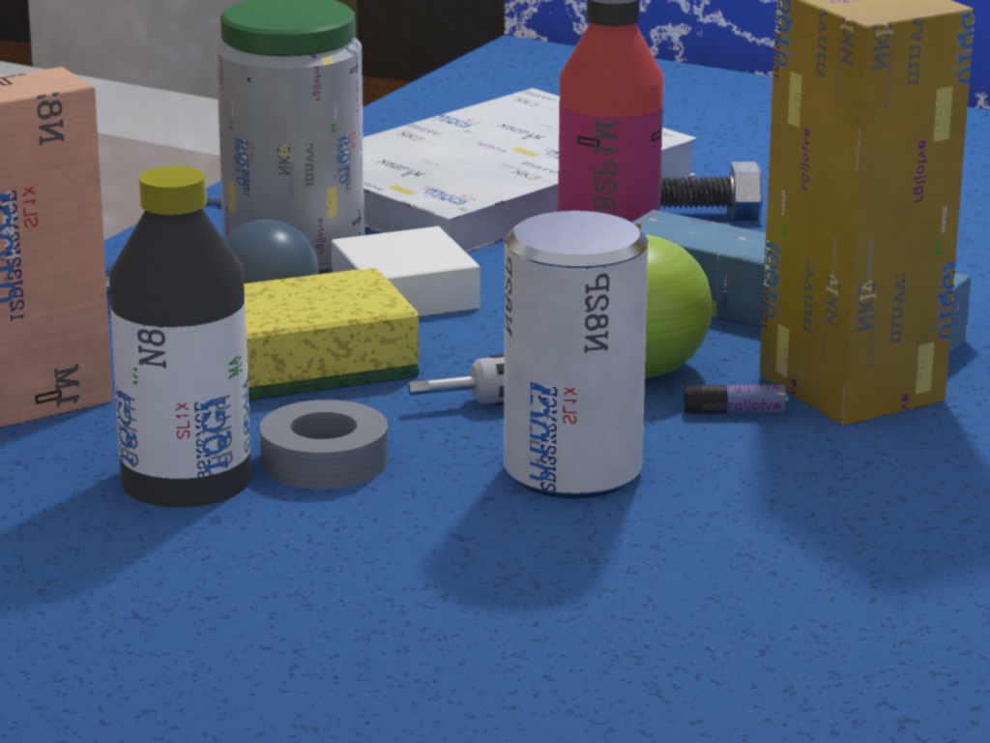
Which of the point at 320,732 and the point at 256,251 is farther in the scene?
the point at 256,251

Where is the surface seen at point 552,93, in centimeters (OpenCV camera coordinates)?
(3.9, -19.0, 184.9)

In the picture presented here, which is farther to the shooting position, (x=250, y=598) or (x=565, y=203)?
(x=565, y=203)

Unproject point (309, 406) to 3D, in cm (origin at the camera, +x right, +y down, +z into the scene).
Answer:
(-9.0, 1.7, 131.5)

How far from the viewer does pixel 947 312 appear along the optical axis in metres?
1.350

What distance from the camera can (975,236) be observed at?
1.592 m

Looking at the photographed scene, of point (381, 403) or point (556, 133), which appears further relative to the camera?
point (556, 133)

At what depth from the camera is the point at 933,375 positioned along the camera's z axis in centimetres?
136.0

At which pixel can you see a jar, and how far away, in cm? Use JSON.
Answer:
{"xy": [292, 119], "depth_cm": 148.3}

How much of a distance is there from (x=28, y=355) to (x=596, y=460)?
11.46 inches

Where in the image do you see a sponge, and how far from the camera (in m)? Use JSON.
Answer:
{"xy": [328, 333], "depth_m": 1.368}

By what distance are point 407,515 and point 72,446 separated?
7.14 inches

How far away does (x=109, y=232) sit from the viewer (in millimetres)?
3113

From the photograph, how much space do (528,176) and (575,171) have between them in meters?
0.090

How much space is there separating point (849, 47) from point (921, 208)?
9.3 cm

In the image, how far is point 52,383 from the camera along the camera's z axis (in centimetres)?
134.3

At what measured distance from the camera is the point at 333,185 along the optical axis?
1507mm

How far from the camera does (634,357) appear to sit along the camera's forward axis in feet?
4.094

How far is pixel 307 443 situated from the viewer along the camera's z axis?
50.20 inches
